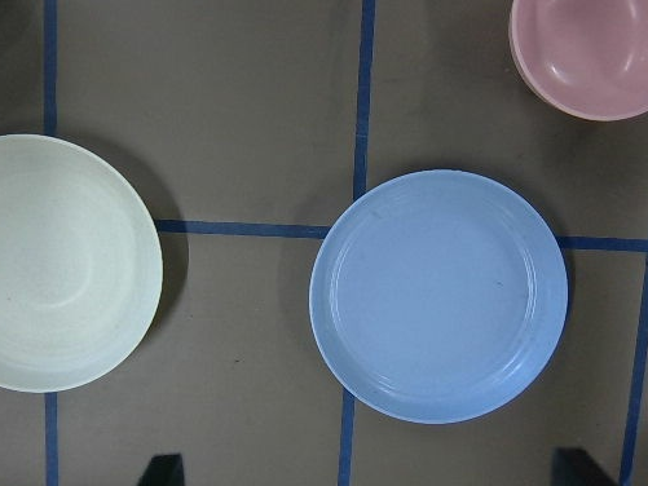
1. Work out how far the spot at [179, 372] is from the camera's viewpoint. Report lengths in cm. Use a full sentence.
In this image, the depth of the spot at [179, 372] is roughly 49.8 centimeters.
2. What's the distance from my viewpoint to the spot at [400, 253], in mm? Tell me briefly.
The depth of the spot at [400, 253] is 484 millimeters.
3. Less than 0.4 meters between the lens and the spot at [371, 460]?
no
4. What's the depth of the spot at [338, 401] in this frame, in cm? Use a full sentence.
The distance from the camera to the spot at [338, 401] is 50.3 centimeters.
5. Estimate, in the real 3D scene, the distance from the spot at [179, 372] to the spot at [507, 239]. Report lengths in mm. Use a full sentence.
The segment joining the spot at [179, 372] and the spot at [507, 239] has a length of 289 millimeters.
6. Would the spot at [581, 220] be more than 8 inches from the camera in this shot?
yes
